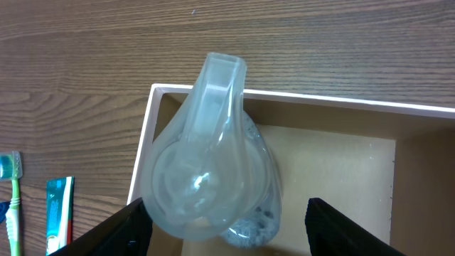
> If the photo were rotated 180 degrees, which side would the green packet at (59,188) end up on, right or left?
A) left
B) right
B)
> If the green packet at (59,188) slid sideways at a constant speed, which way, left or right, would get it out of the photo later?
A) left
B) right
B)
